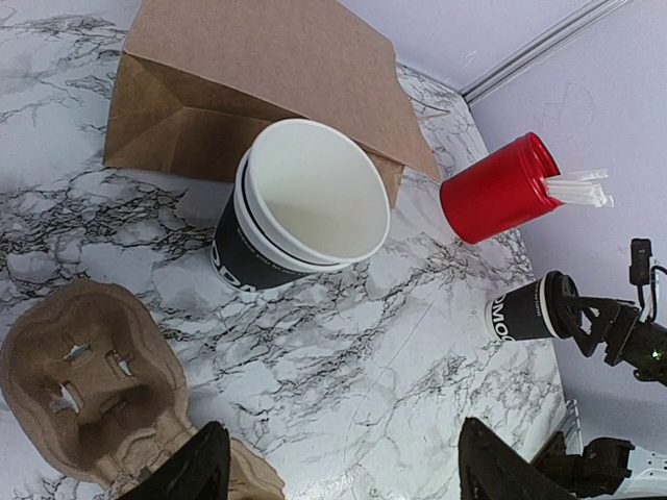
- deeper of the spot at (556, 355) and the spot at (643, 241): the spot at (556, 355)
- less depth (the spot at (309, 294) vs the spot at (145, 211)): the spot at (145, 211)
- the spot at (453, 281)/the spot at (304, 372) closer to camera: the spot at (304, 372)
